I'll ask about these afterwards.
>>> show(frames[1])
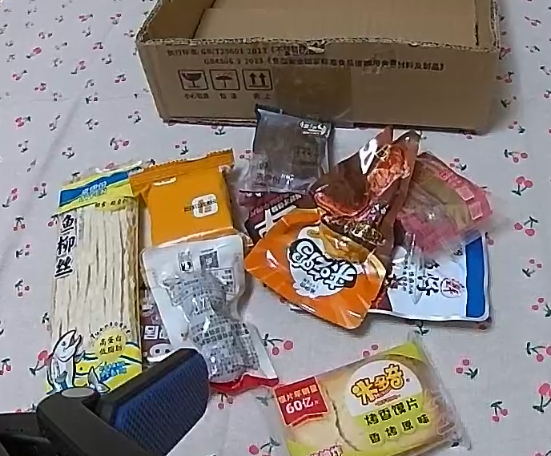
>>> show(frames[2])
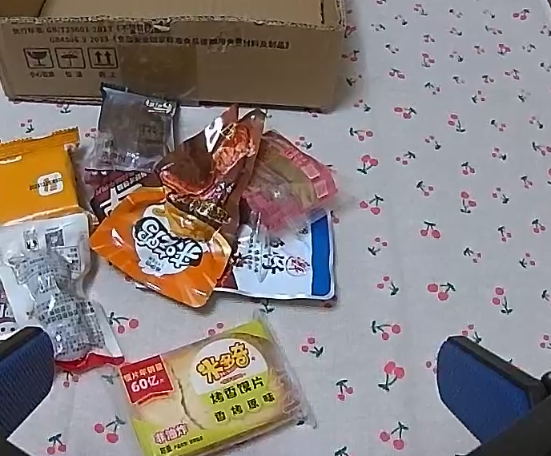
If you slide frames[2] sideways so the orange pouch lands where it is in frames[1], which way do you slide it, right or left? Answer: right
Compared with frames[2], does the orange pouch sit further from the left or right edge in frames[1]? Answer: left
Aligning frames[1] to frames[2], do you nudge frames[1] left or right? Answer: left
